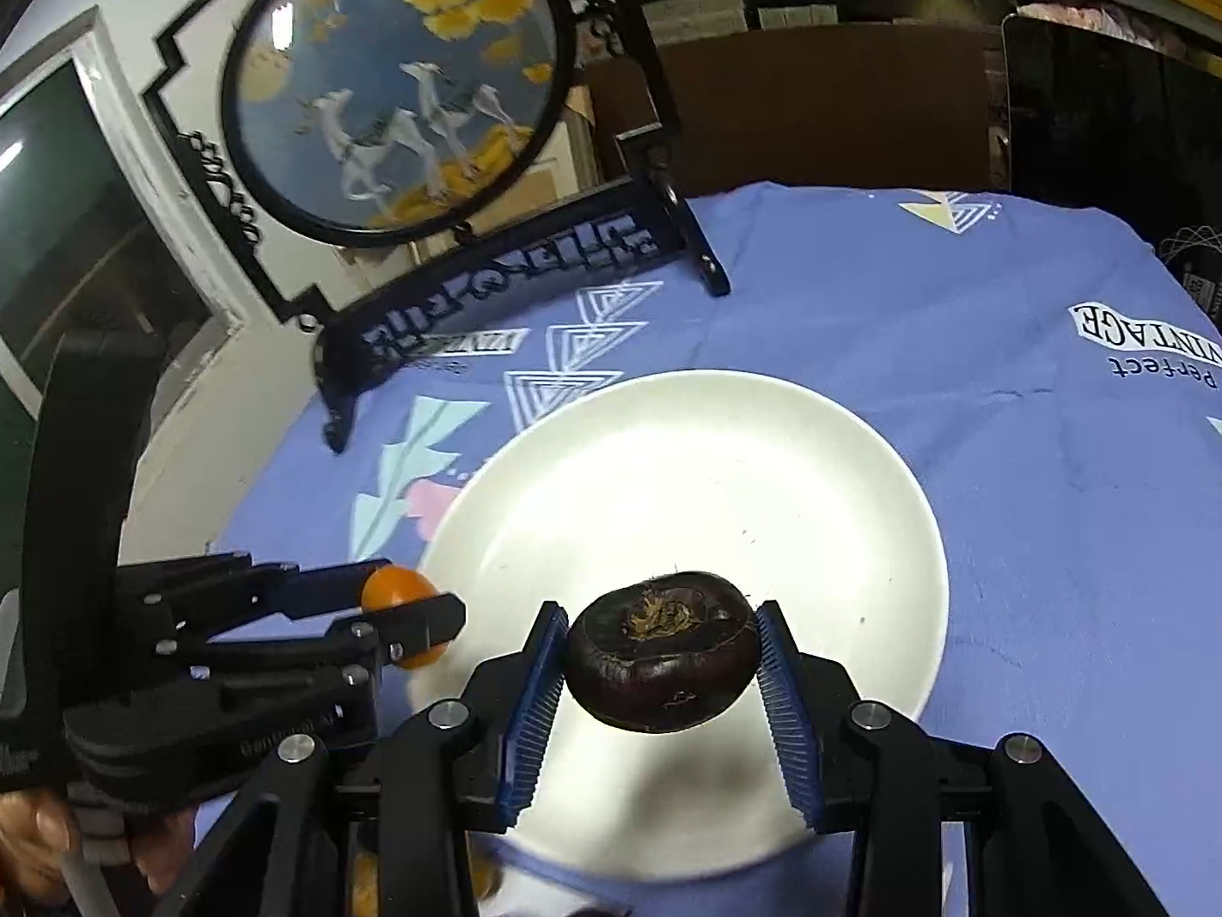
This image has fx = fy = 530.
1. Before I do anything, I need to know how wide the dark chestnut-like fruit @ (661, 654) is. Report lengths in mm.
41 mm
2. Which sits in front relative to the camera, the dark chestnut-like fruit @ (661, 654) or the white plate @ (752, 479)?
the dark chestnut-like fruit
3. At what distance from the camera does the dark carved stand @ (632, 223) appear? Report lengths in mm.
425 mm
